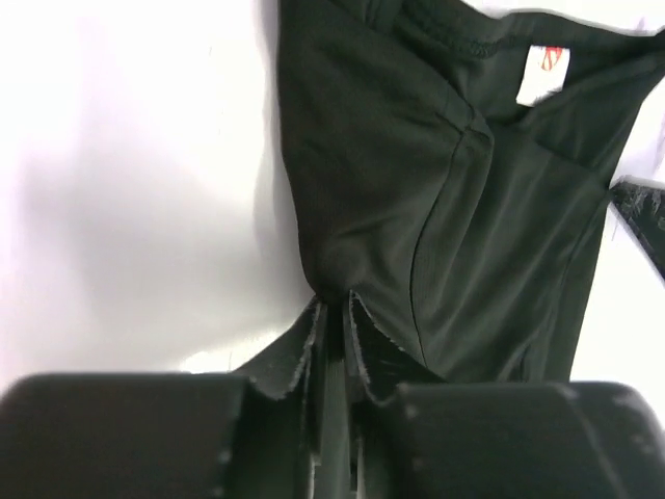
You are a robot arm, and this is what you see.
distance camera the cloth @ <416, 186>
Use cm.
About 15.3cm.

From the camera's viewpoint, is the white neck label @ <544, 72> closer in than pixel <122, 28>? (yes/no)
No.

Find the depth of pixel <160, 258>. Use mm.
About 115mm.

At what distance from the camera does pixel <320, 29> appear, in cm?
About 11.7cm.

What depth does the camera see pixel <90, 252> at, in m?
About 0.105m.

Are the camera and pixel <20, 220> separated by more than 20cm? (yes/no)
No.

